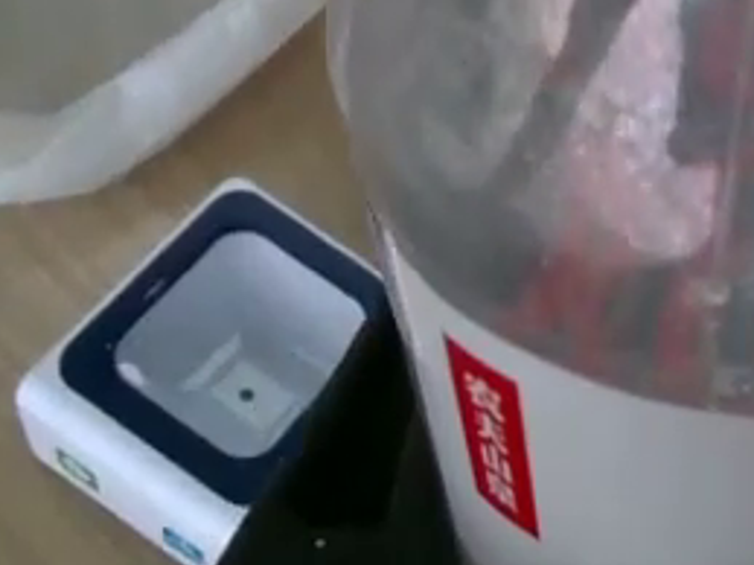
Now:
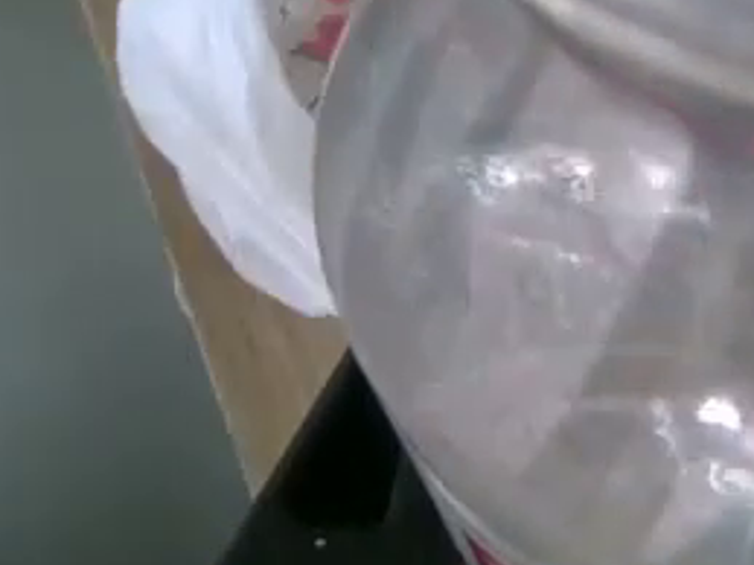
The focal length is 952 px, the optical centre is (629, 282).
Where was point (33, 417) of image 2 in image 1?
out of view
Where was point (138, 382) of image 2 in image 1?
out of view
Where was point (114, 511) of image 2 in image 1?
out of view
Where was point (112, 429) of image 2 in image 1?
out of view
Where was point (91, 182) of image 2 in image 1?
out of view
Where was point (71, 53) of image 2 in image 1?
out of view
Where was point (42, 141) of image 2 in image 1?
out of view
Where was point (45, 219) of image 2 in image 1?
out of view
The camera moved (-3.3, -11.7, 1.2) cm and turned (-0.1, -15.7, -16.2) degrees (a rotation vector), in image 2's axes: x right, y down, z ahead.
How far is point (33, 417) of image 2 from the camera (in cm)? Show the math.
In image 1: out of view, so can't triangulate
Depth ≈ 104.5 cm
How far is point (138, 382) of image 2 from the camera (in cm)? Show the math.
In image 1: out of view, so can't triangulate
Depth ≈ 108.1 cm
